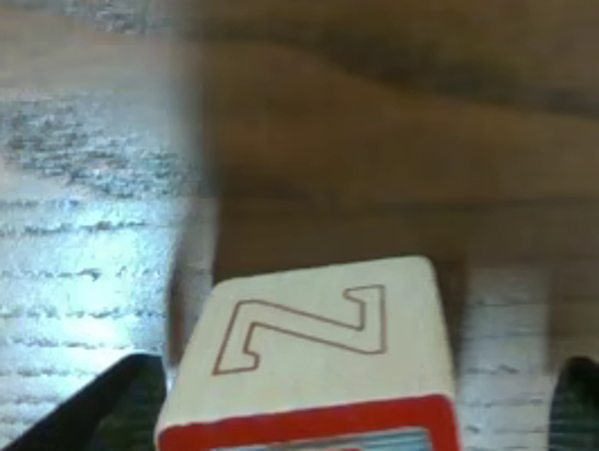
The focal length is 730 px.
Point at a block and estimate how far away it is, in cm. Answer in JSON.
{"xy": [309, 440], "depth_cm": 6.9}
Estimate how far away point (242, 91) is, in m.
0.092
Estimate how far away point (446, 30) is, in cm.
9.0
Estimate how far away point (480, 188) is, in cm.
9.5
